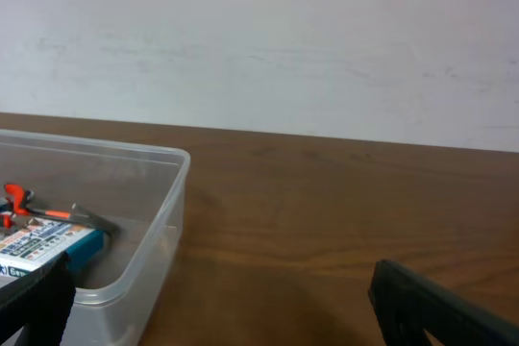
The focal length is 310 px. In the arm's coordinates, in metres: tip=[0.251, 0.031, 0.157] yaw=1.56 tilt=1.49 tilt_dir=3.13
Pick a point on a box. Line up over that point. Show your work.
Box: pixel (122, 178)
Spot straight below the gripper: below the picture
Gap right in the picture: about -0.105 m
Gap up in the picture: about 0.229 m
Picture right, in the arm's axes = (cos(yaw), sin(yaw)) = (cos(1.56), sin(1.56)) = (0.011, 1.000)
Picture up, in the arm's axes = (-sin(yaw), cos(yaw)) = (-1.000, 0.011)
Move = gap right * picture right + gap up * picture up = -0.105 * (0.011, 1.000) + 0.229 * (-1.000, 0.011) = (-0.230, -0.102) m
Target = tip + move = (0.251, 0.031) + (-0.230, -0.102) = (0.021, -0.071) m
Distance to move = sqrt((-0.230)^2 + (-0.102)^2) = 0.252 m
Already lined up (within 0.02 m)? 0.252 >= 0.02, so no
